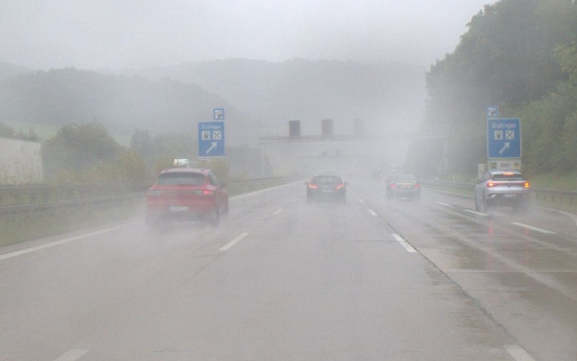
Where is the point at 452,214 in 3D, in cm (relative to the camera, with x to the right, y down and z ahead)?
(1206, 241, 7727)

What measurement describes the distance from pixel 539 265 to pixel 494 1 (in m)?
18.6

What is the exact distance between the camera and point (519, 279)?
76.3 metres

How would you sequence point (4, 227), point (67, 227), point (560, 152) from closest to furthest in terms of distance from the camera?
point (4, 227), point (67, 227), point (560, 152)

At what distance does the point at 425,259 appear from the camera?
7723cm

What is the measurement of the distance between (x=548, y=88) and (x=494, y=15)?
6446mm

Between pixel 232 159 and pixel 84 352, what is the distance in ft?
226

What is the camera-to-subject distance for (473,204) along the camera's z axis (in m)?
77.0

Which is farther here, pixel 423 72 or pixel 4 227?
pixel 423 72

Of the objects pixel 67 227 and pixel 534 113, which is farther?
pixel 534 113

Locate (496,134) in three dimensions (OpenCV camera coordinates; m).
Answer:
(15.27, -3.18, 76.70)

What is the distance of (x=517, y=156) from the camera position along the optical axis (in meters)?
76.7

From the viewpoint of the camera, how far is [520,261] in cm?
7636

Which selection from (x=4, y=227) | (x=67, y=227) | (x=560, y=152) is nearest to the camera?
(x=4, y=227)

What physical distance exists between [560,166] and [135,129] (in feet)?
101

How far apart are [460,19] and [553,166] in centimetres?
1227

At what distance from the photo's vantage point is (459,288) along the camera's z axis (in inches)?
3025

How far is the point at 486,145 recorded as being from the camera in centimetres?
7630

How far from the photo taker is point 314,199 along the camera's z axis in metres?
46.2

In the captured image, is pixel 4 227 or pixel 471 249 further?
pixel 471 249

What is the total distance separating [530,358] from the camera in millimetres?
8616

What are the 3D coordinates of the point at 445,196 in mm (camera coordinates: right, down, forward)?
(11548, 1165, 77174)

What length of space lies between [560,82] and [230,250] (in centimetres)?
2678
